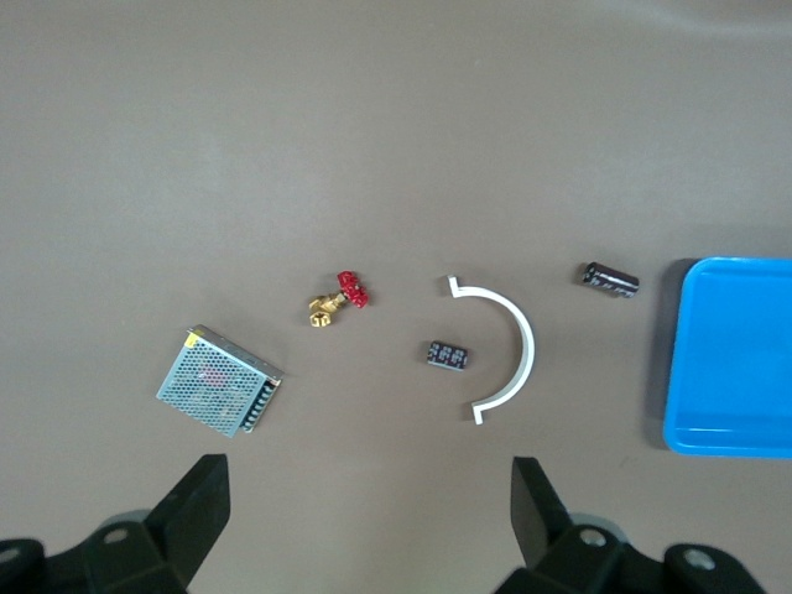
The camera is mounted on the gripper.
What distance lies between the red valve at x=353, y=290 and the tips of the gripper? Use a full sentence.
The straight-line distance between the gripper tips and the red valve at x=353, y=290 is 438 millimeters.

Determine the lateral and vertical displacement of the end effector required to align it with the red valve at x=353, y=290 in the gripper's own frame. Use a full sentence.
To center the red valve at x=353, y=290 on the tool axis, the gripper moves 48 millimeters to the left and 39 millimeters up.

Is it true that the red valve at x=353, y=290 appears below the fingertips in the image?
No.

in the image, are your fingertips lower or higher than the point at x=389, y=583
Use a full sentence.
In the image, the fingertips appear higher than the point at x=389, y=583.

